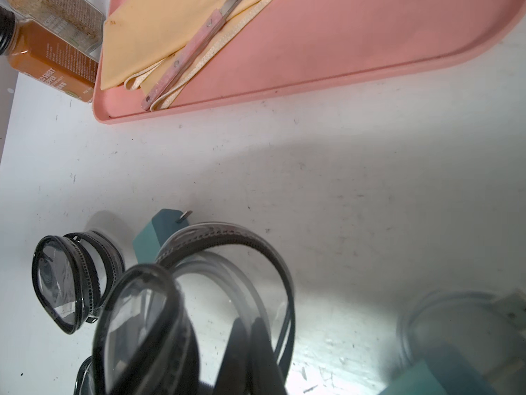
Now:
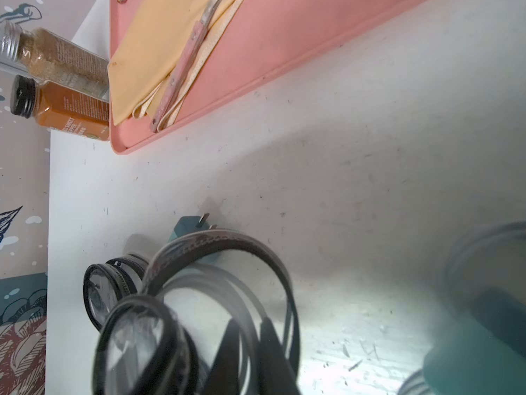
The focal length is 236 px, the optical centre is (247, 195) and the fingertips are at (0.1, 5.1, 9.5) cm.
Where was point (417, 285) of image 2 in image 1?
[382, 326]
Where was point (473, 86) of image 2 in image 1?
[467, 159]
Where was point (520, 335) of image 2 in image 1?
out of view
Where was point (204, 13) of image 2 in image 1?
[225, 3]
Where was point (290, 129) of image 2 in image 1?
[291, 149]
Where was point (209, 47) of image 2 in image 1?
[223, 41]
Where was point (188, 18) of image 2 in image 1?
[207, 2]
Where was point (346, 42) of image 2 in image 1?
[363, 82]
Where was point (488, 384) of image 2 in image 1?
out of view
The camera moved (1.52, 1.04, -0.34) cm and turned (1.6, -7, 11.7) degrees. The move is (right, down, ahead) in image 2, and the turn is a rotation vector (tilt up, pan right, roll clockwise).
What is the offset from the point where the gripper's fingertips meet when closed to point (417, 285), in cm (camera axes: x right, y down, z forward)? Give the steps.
In image 1: (382, 326)
Lens distortion: small
Corrected for the turn = (382, 326) rotated by (-1.6, 7, -11.7) degrees = (454, 311)
Shift in x = 454 - 417 = 37 px
Pixels from centre = 454 - 247 = 207 px
Depth = (focal length * move right - pixels from centre * move ahead) / shift = (236 * 1.52 - 207 * (-0.34)) / 37 = (358.72 - (-70.38)) / 37 = 429.1 / 37 = 11.6 cm
Right of the camera ≈ 8.4 cm
Down from the camera ≈ 4.1 cm
From the fingertips = (right, down, depth) - fingertips = (8.4, 4.1, 11.6) - (0.1, 5.1, 9.5) = (8.3, -1.0, 2.1) cm
Would closing now pinch that exact spot? no
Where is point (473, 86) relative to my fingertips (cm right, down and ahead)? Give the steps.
In image 1: (467, 159)
Lens distortion: small
Corrected for the turn = (467, 159) rotated by (-1.6, 7, -11.7) degrees = (513, 109)
Shift in x = 513 - 473 = 40 px
Pixels from centre = 513 - 247 = 266 px
Depth = (focal length * move right - pixels from centre * move ahead) / shift = (236 * 1.52 - 266 * (-0.34)) / 40 = (358.72 - (-90.44)) / 40 = 449.16 / 40 = 11.2 cm
Right of the camera ≈ 10.8 cm
Down from the camera ≈ -4.9 cm
From the fingertips = (right, down, depth) - fingertips = (10.8, -4.9, 11.2) - (0.1, 5.1, 9.5) = (10.7, -10.0, 1.7) cm
Would closing now pinch that exact spot? no
